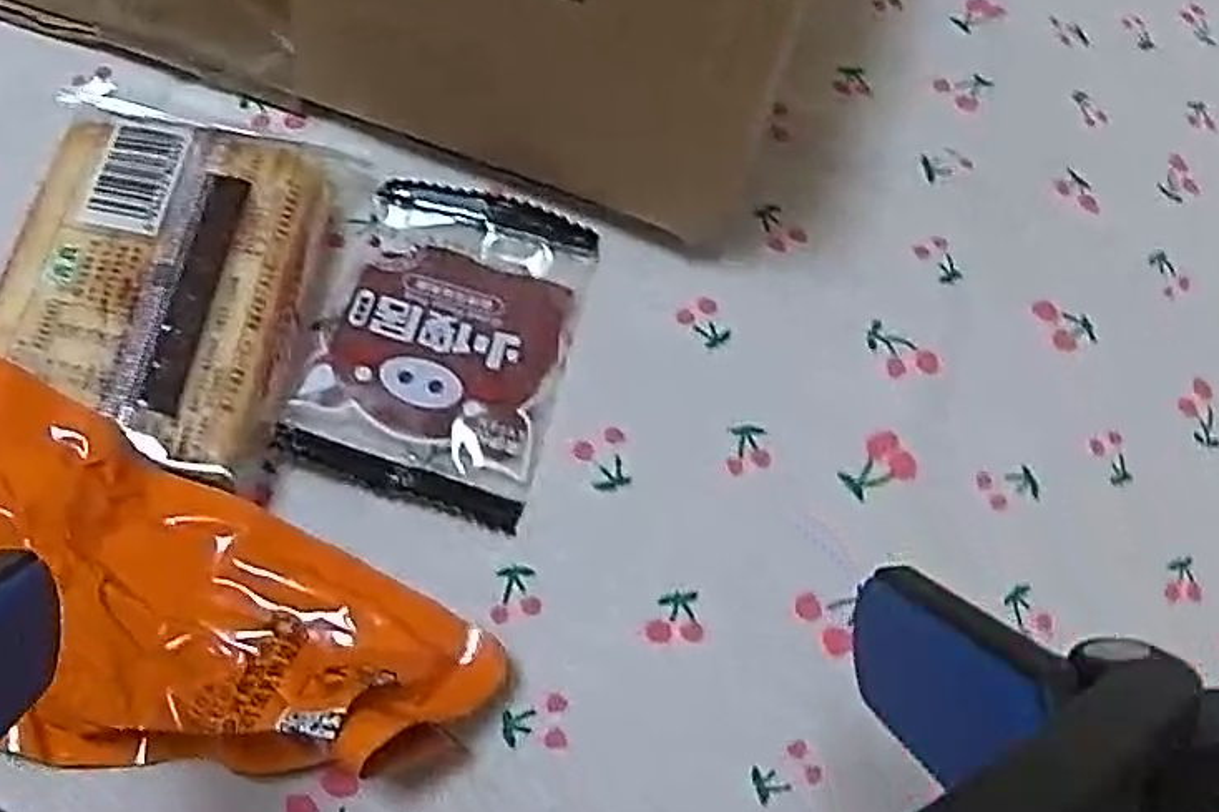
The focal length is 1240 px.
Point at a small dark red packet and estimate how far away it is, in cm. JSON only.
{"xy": [452, 303], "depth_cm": 24.7}
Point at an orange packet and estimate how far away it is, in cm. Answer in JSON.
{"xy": [221, 633], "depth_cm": 18.5}
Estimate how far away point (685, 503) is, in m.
0.231
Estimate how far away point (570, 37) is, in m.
0.226
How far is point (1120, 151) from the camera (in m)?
0.295
